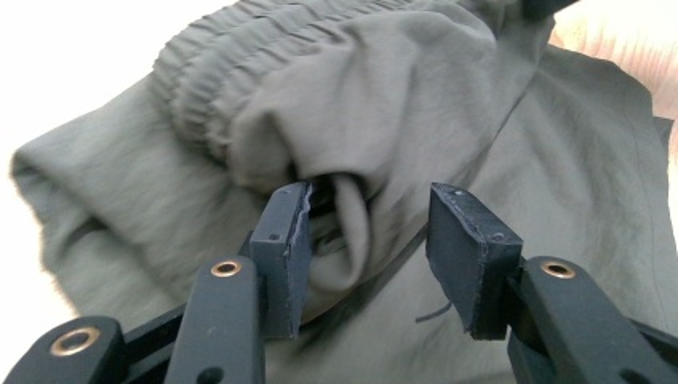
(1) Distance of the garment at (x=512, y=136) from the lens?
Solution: Roughly 190 mm.
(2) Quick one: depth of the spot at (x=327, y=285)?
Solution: Roughly 104 mm.
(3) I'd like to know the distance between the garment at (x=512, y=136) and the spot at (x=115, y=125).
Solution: Roughly 188 mm.
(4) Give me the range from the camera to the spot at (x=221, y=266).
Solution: Roughly 70 mm.
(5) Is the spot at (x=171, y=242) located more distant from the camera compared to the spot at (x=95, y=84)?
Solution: No.
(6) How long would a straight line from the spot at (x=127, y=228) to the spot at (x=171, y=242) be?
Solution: Roughly 14 mm.
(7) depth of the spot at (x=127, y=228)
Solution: Roughly 110 mm.
